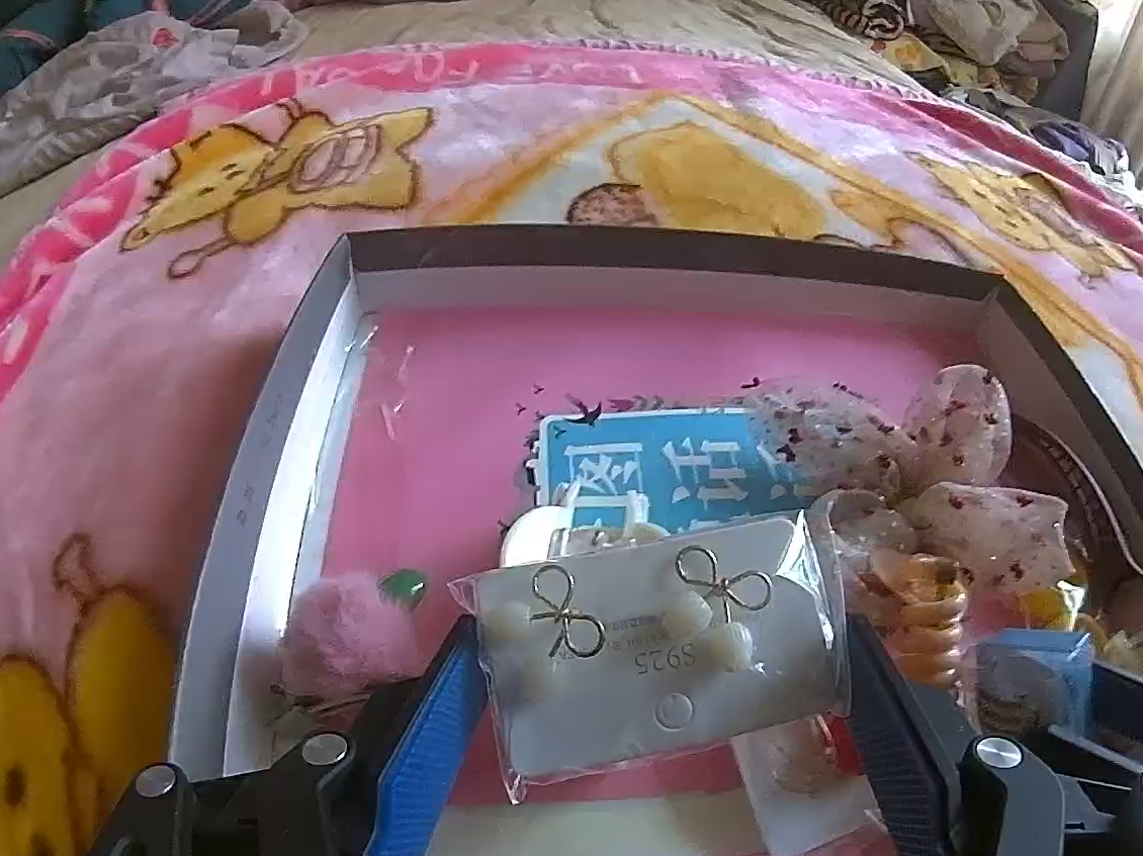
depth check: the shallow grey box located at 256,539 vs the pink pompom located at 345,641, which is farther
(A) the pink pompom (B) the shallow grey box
(B)
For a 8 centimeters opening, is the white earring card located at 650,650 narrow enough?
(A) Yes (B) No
(A)
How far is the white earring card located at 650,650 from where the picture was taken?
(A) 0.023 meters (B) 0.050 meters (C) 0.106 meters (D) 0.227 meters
(C)
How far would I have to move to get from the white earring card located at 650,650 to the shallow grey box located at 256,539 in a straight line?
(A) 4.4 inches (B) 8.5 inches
(A)
